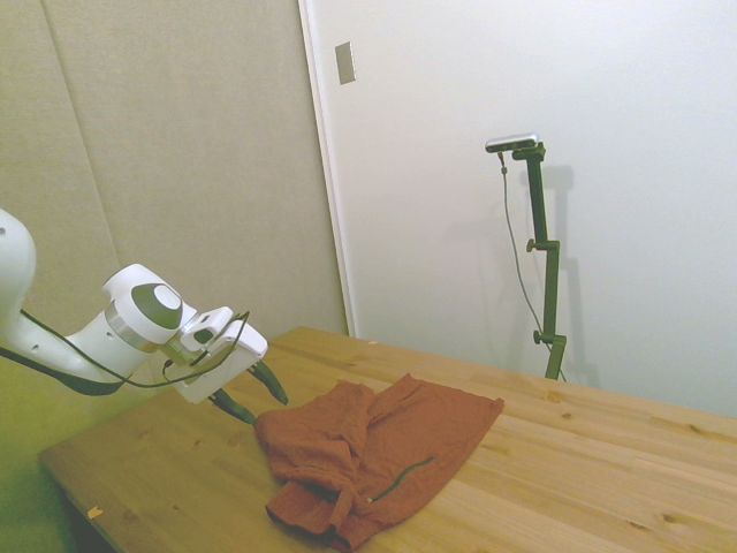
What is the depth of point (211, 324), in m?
0.731
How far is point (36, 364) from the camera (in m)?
0.582
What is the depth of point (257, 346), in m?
0.754
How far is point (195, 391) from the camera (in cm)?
81.5
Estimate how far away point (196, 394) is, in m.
0.819
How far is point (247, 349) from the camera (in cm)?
75.3
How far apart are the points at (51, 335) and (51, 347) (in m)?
0.025
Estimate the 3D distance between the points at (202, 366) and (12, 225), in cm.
38.5
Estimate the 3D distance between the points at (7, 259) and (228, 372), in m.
0.386
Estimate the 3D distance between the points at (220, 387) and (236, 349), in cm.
11.9
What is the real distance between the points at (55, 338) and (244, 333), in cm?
25.8
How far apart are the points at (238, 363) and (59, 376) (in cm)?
25.2
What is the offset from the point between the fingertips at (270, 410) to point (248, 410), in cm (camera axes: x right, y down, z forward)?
-4.4, 0.4, 1.4
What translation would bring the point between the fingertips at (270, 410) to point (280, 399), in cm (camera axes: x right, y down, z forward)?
2.5, -3.0, -3.2
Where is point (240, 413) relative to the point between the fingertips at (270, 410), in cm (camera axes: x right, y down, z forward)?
-5.5, 0.4, -0.1
